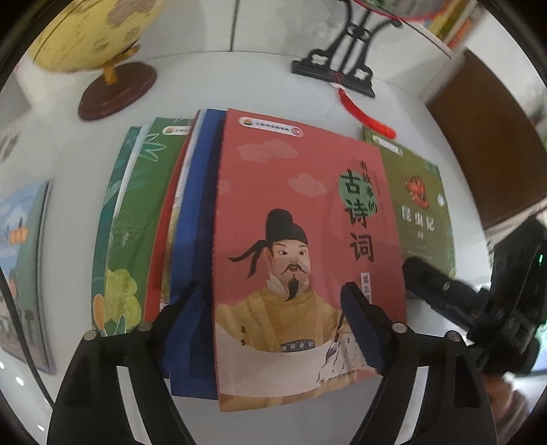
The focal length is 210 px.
how far away is the point at x=99, y=200 from the camera in this shot
In millimeters, please. 157 millimetres
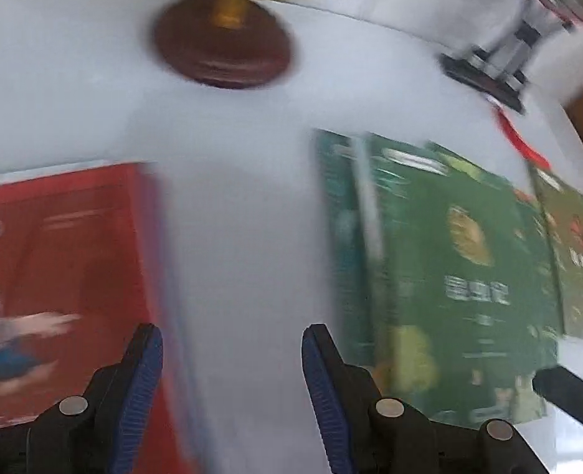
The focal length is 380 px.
how far away is the point at x=274, y=55 from the camera in this shot
In millimeters, please. 309 millimetres
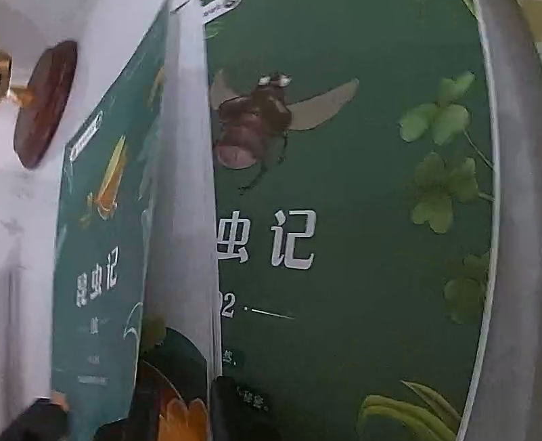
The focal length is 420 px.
how far away is the point at x=11, y=117 from the camera in this shot
In millimeters, please. 504 millimetres
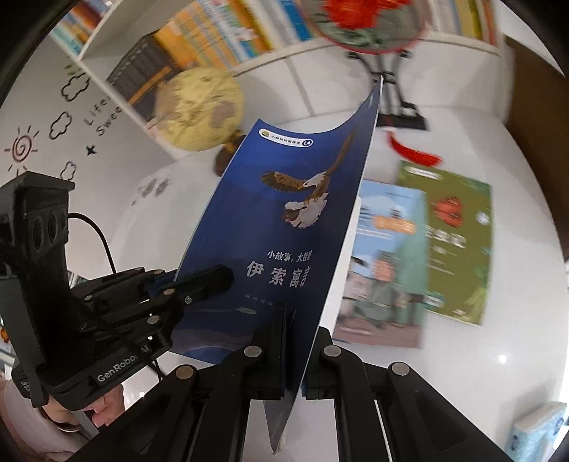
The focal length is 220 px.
how far away is the point at x=430, y=216 from the camera in this shot
In millimeters, please. 259 millimetres
